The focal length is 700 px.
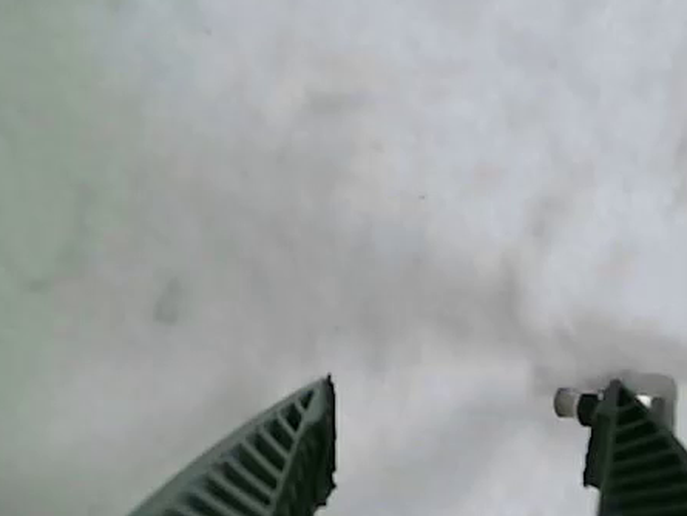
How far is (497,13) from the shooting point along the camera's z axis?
5.14 inches

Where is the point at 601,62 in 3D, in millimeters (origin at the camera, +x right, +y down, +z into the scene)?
(48, -36, 129)

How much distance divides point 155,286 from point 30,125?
40mm

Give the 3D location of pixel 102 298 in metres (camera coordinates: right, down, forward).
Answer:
(-0.049, 0.008, 0.145)

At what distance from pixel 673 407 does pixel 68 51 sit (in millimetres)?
132

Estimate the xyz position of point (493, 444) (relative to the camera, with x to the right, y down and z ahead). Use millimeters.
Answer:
(30, 38, 139)

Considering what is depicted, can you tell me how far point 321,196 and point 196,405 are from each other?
0.05m

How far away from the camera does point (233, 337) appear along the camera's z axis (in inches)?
5.62

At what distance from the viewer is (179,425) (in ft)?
0.48

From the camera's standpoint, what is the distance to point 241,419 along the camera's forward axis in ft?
0.47

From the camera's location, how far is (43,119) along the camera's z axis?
14.2 centimetres

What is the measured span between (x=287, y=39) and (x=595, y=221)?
0.07 metres

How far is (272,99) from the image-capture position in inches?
5.38

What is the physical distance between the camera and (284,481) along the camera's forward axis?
3.84 inches

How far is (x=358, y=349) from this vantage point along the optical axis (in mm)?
140

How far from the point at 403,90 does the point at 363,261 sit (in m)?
0.03

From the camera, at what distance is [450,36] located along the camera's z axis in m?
0.13

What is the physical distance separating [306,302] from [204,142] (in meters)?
0.04
